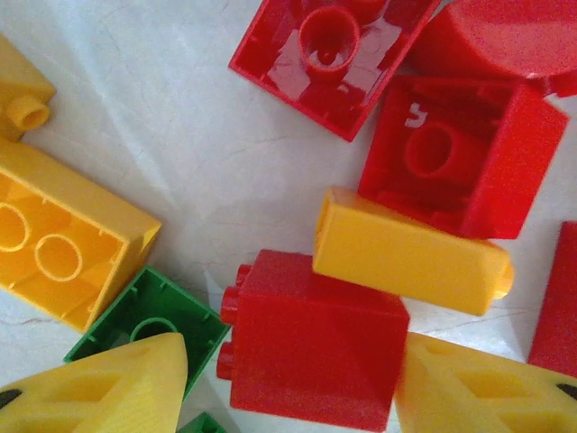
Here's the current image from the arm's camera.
> Of the two, the upturned red brick located at (x=329, y=54) and the point at (x=439, y=393), which one is farther back?
1) the point at (x=439, y=393)
2) the upturned red brick located at (x=329, y=54)
2
> which of the point at (x=425, y=277) and the point at (x=325, y=183) does the camera see from farther away
1) the point at (x=325, y=183)
2) the point at (x=425, y=277)
1
> How far away does the point at (x=113, y=145) sit from the point where this was shot?
1) 3.0 centimetres
2) 5.6 centimetres
3) 10.6 centimetres
3
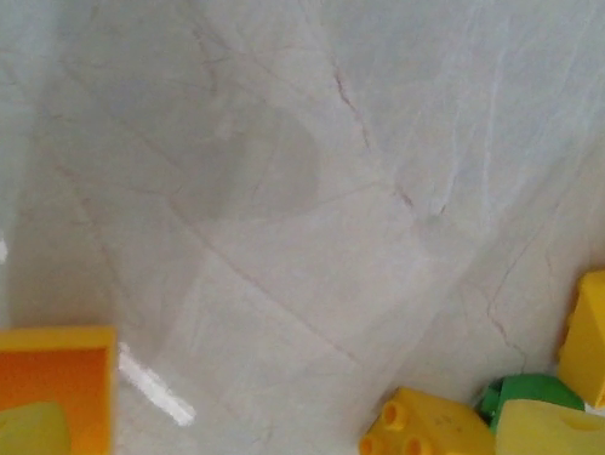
> Of the two, the point at (x=438, y=352) and the orange brick located at (x=38, y=379), which one is farther back?
1) the point at (x=438, y=352)
2) the orange brick located at (x=38, y=379)
1
> which of the point at (x=222, y=111) and the point at (x=223, y=363) does the camera see from farther away
1) the point at (x=223, y=363)
2) the point at (x=222, y=111)
1
> How far away does the point at (x=98, y=90) sit from the point where this was shot?
1) 10.6 centimetres
2) 7.3 centimetres
3) 15.2 centimetres
1
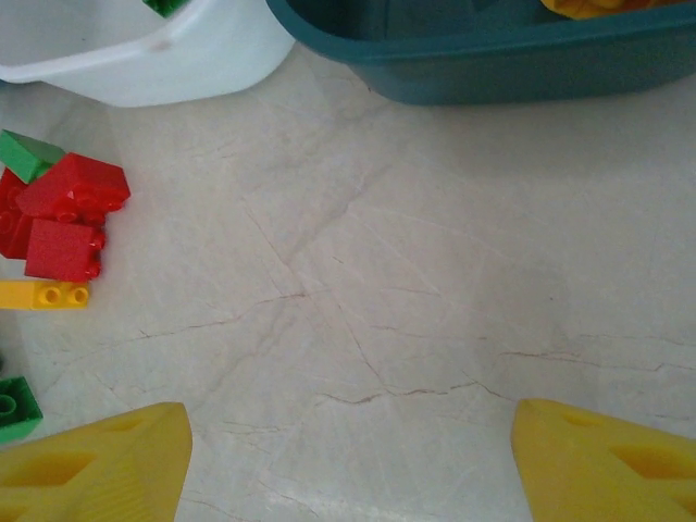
> Of the two, the white tub located at (x=141, y=44) and the teal tub located at (x=491, y=44), which one is farther back?
1) the teal tub
2) the white tub
2
> which of the point at (x=66, y=208) and the point at (x=371, y=505) does the camera see from farther away
1) the point at (x=371, y=505)
2) the point at (x=66, y=208)
2
> How far away does the flat yellow brick located at (x=44, y=293) sit from the point where this was shot?
1) 15.4 centimetres
2) 22.1 centimetres
2
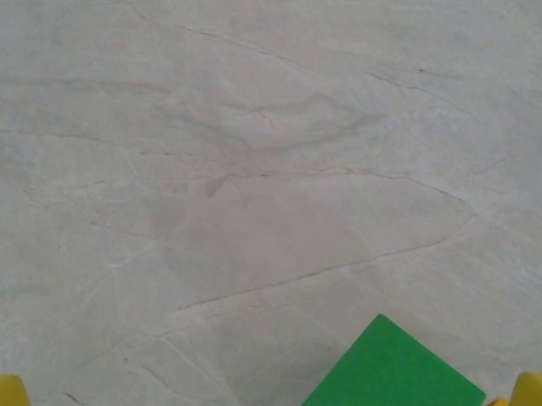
> Of the two, the point at (x=58, y=225) and the point at (x=337, y=71), which one is farther back?
1) the point at (x=58, y=225)
2) the point at (x=337, y=71)
2
> which of the point at (x=326, y=382) and the point at (x=350, y=76) does the camera see from farther away
1) the point at (x=350, y=76)
2) the point at (x=326, y=382)
1
> How far away does the point at (x=212, y=143) sit from the point where this was shot?
1) 20.3 centimetres
2) 37.8 centimetres
1
